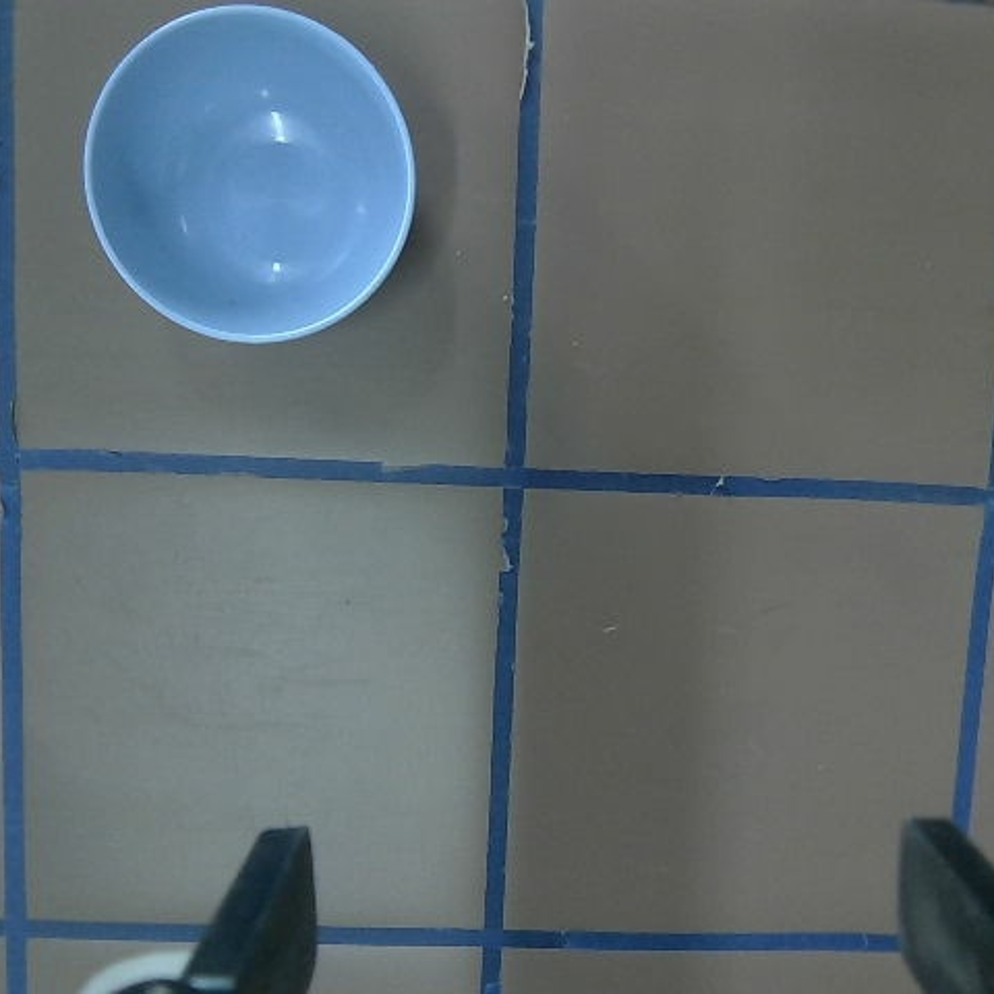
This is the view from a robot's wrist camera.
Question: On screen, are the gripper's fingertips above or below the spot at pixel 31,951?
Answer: Above.

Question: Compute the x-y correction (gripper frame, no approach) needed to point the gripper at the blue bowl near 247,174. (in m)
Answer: 0.142m left and 0.174m up.

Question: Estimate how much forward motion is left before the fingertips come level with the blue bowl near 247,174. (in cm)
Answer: 30.0cm.

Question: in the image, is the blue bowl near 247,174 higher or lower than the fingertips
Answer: Higher.

